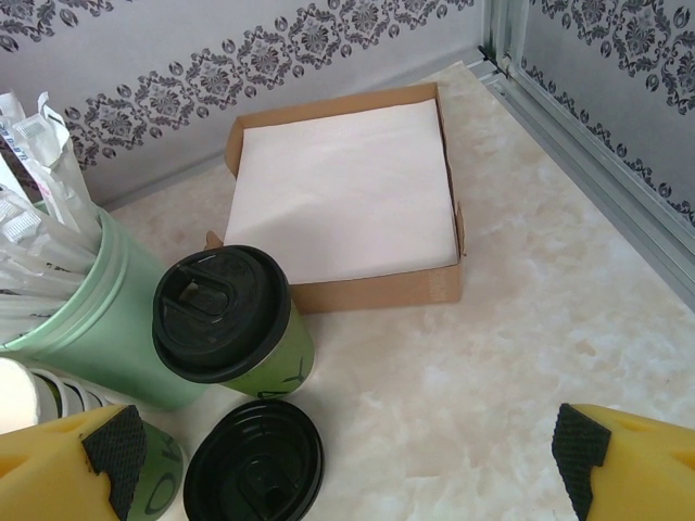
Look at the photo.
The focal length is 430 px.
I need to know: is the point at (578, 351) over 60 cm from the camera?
no

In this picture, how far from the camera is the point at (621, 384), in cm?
28.8 cm

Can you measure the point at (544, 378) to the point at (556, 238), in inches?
4.8 in

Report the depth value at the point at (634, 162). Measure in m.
0.416 m

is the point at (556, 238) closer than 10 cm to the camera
no

